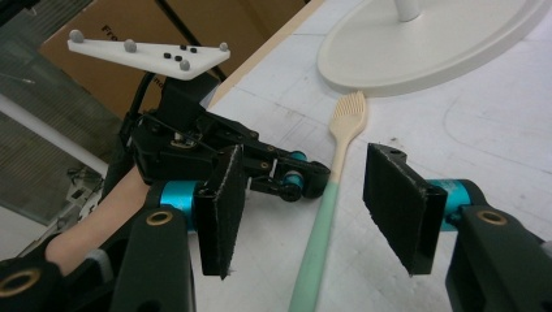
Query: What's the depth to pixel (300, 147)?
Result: 26.5 centimetres
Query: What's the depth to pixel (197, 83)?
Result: 18.1 centimetres
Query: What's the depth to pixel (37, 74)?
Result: 214.4 centimetres
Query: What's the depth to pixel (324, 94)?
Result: 29.9 centimetres
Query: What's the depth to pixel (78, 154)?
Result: 194.9 centimetres
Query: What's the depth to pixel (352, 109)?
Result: 24.9 centimetres
